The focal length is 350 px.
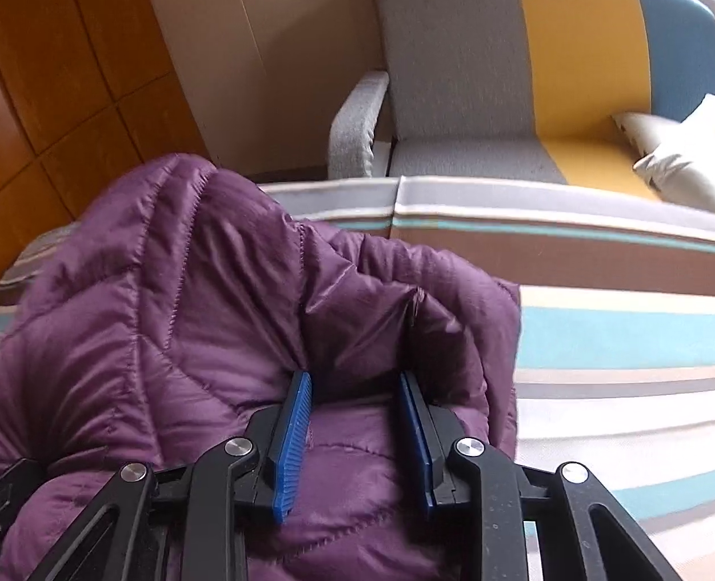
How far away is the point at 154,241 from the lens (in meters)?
0.120

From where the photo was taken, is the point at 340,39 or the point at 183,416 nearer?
the point at 183,416

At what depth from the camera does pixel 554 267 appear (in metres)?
0.194

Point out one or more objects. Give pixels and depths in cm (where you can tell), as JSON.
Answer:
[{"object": "pillow", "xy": [710, 153]}, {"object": "couch", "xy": [526, 57], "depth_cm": 61.8}]

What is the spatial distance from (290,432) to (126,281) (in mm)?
86

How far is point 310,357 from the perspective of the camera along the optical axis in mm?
118

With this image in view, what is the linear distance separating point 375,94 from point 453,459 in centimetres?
66.5

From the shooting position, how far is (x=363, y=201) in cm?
26.5

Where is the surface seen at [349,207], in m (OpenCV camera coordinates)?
(-0.006, -0.063, 0.262)

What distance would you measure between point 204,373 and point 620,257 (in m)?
0.244

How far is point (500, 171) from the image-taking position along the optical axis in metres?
0.627

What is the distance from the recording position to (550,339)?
0.542 feet

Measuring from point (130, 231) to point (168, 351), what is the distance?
5.3cm

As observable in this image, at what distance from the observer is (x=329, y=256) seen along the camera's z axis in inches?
4.80

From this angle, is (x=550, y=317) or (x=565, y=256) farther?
(x=565, y=256)

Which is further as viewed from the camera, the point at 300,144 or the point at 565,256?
the point at 300,144

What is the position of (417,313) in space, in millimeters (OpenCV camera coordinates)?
(19, 7, 110)

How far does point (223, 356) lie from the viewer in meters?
0.113
